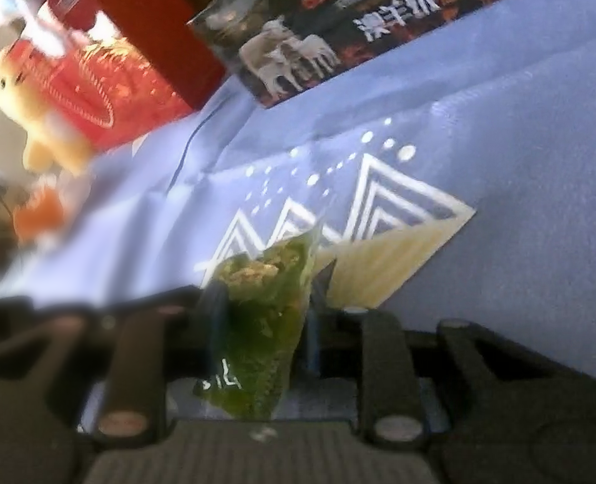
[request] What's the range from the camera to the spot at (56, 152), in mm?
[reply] 571 mm
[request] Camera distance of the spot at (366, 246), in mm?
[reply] 166 mm
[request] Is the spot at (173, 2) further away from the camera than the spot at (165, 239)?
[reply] yes
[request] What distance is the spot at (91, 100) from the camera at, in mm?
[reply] 472 mm
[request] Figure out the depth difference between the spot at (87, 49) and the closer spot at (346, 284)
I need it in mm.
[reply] 245 mm
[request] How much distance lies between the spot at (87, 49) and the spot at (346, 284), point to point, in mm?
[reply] 393 mm
